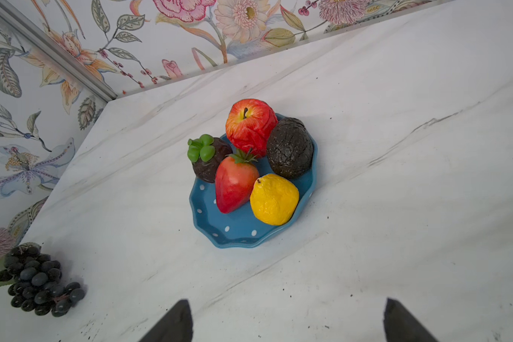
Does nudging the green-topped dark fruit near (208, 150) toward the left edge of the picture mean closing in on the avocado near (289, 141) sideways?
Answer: no
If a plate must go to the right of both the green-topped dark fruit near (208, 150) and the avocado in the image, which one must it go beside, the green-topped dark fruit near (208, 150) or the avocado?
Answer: the avocado
